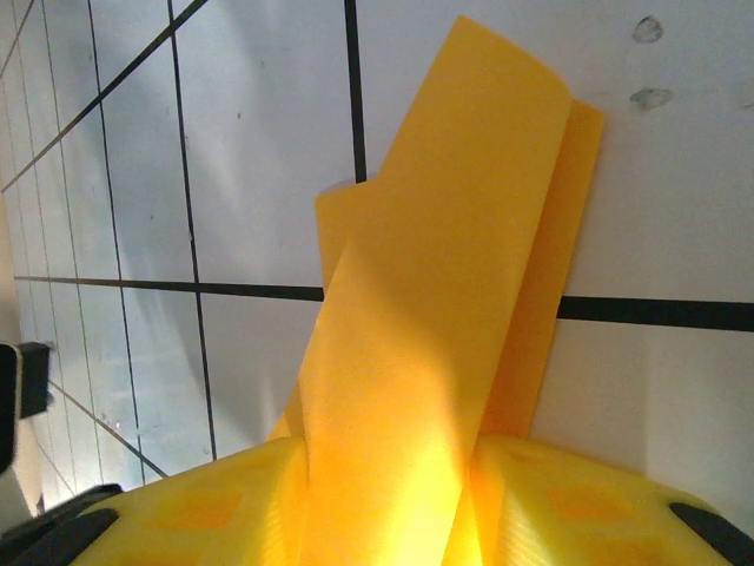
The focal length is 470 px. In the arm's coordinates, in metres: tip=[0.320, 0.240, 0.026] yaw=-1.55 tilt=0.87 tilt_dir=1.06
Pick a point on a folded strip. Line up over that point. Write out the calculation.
Folded strip: pixel (438, 283)
Going straight down, the gripper lands at: (386, 459)
Gap right in the image: about 0.011 m
Gap up in the image: about 0.036 m
Image right, in the arm's axes = (cos(yaw), sin(yaw)) = (cos(-1.55), sin(-1.55)) = (0.021, -1.000)
Image up, in the arm's axes = (-sin(yaw), cos(yaw)) = (1.000, 0.021)
Move = gap right * image right + gap up * image up = 0.011 * (0.021, -1.000) + 0.036 * (1.000, 0.021) = (0.036, -0.010) m
New position = tip + move = (0.320, 0.240) + (0.036, -0.010) = (0.356, 0.230) m
Length of the move = sqrt(0.036^2 + (-0.010)^2) = 0.037 m
Already lined up (within 0.02 m)? 0.037 >= 0.02, so no
